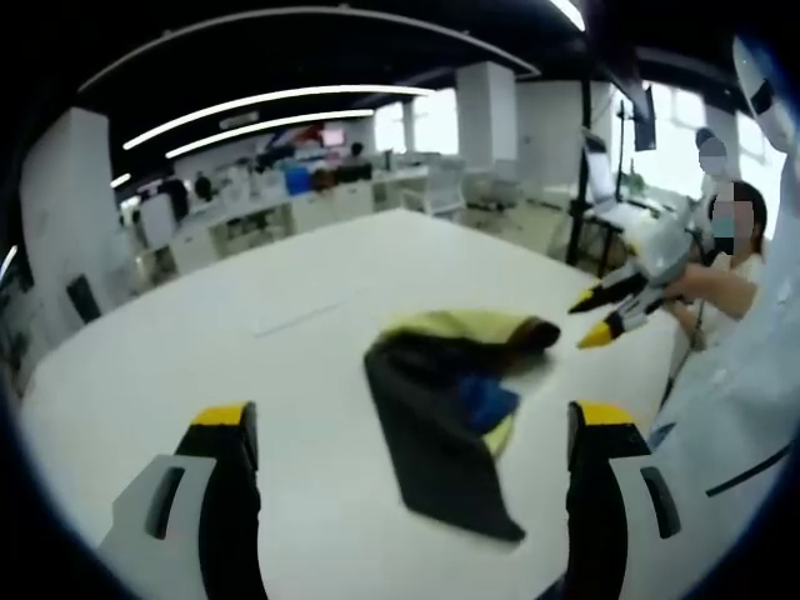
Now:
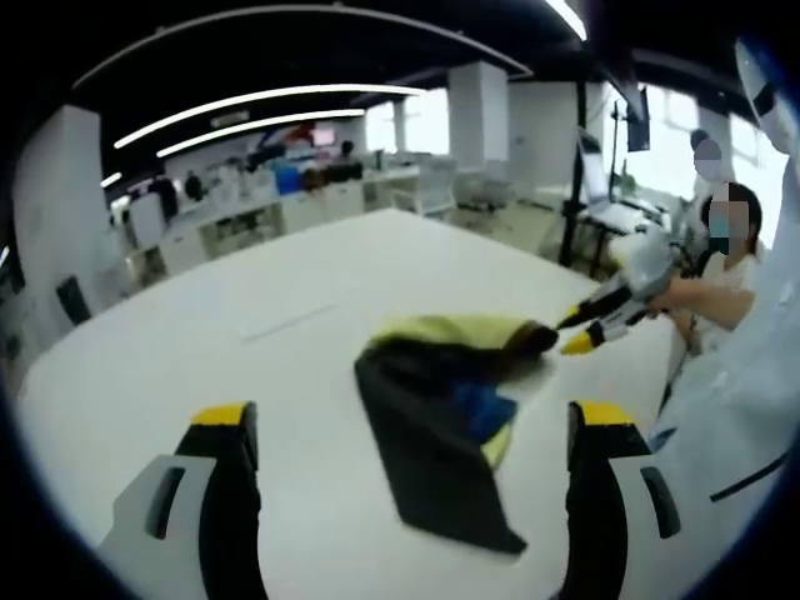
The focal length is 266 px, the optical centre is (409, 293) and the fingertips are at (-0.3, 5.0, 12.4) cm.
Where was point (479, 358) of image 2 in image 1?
[483, 352]
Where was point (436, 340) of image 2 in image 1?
[442, 335]
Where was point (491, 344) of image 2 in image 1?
[495, 339]
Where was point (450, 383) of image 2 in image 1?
[455, 376]
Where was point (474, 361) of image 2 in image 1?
[478, 355]
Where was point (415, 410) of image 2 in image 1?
[422, 403]
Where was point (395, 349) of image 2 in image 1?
[403, 343]
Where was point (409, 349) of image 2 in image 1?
[417, 343]
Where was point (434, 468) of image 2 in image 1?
[438, 457]
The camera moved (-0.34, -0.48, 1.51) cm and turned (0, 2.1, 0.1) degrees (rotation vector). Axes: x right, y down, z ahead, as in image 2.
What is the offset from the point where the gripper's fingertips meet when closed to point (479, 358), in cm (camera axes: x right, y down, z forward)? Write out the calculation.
In image 1: (483, 352)
Lens distortion: small
With the camera's turn undone = (483, 352) rotated by (0, -2.1, -0.1) degrees = (473, 351)
Parallax in y = 351 - 358 = -7 px, too small to triangulate
Estimated depth ≈ 32.4 cm
Right of the camera ≈ 8.9 cm
Down from the camera ≈ 8.3 cm
Offset = (right, down, depth) - fingertips = (8.9, 8.3, 32.4) - (-0.3, 5.0, 12.4) = (9.2, 3.3, 20.0) cm
Would the fingertips close on that exact spot? no
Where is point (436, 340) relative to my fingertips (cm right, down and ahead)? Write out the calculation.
In image 1: (442, 335)
Lens distortion: small
With the camera's turn undone = (442, 335) rotated by (0, -2.1, -0.1) degrees = (432, 335)
Parallax in y = 335 - 340 = -5 px, too small to triangulate
Estimated depth ≈ 34.6 cm
Right of the camera = (x - centre x) × depth / focal length = (436 - 409) × 34.6 / 266 = 3.5 cm
Down from the camera = (y - centre y) × depth / focal length = (340 - 293) × 34.6 / 266 = 6.1 cm
Offset = (right, down, depth) - fingertips = (3.5, 6.1, 34.6) - (-0.3, 5.0, 12.4) = (3.8, 1.1, 22.2) cm
Would the fingertips close on that exact spot? no
